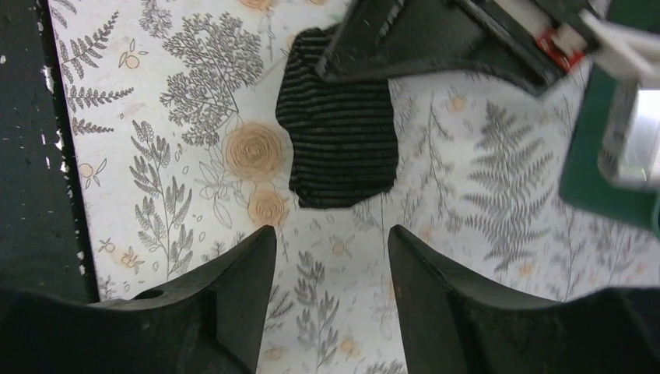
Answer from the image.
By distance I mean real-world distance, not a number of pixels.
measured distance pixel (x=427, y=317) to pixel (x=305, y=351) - 0.218m.
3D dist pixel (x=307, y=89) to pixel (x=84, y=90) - 0.134m.
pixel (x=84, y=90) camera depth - 0.200m.
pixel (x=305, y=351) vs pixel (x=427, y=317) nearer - Pixel (x=427, y=317).
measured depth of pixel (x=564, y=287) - 0.345m.
